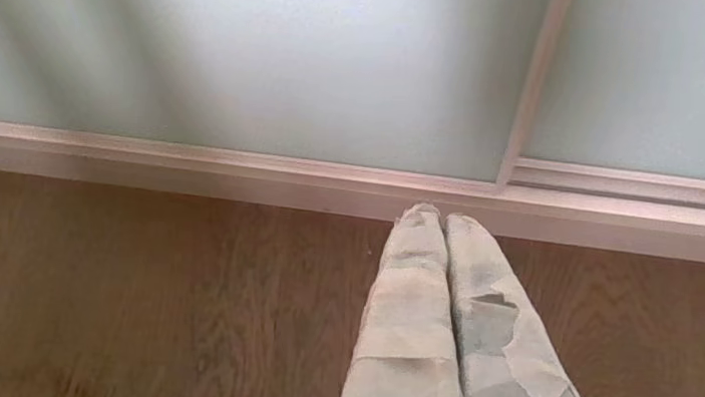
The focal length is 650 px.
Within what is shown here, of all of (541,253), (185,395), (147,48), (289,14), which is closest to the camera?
(289,14)

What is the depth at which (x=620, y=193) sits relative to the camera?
2.240 feet

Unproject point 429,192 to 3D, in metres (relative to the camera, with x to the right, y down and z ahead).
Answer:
(0.088, -0.005, 0.727)

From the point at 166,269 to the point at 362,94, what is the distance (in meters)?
0.32

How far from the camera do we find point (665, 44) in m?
0.51

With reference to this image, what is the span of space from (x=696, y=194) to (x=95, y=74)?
2.060 feet

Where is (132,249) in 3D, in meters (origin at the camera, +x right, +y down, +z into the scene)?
(-0.259, 0.062, 0.774)

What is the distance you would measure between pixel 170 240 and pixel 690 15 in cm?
58.5

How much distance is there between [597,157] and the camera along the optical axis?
0.64m

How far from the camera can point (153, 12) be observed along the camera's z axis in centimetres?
58.2

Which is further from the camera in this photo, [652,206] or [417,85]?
[652,206]

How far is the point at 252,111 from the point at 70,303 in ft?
1.01

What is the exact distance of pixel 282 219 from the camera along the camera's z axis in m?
0.79

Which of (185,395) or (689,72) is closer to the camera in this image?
(689,72)

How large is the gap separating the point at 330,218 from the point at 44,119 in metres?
0.34

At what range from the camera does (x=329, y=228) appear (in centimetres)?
78.2

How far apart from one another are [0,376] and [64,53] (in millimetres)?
352

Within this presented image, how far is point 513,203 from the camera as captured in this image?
2.341 ft

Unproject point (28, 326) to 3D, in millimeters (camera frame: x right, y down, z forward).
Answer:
(-363, 145, 727)

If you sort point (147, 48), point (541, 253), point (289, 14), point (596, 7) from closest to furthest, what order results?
point (596, 7) < point (289, 14) < point (147, 48) < point (541, 253)

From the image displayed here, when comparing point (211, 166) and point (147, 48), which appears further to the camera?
point (211, 166)

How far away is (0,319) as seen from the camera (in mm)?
732

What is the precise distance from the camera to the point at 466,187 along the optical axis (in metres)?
0.71
